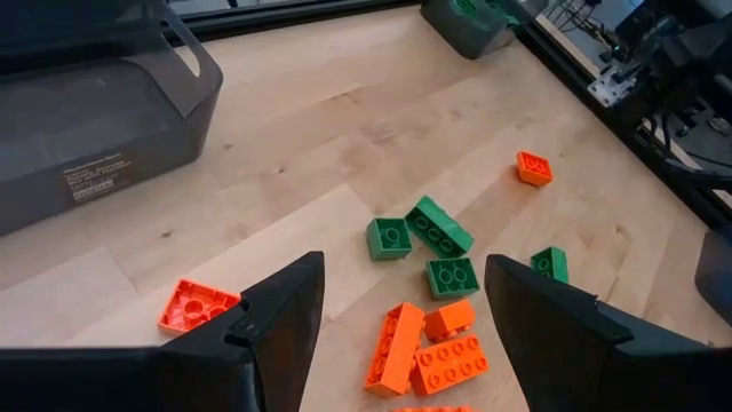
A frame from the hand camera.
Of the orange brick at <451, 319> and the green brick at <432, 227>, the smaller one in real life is the orange brick.
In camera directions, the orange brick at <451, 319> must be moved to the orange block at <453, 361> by 0.001 meters to the right, 0.032 meters down and 0.004 meters back.
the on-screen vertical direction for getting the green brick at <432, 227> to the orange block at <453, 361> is down
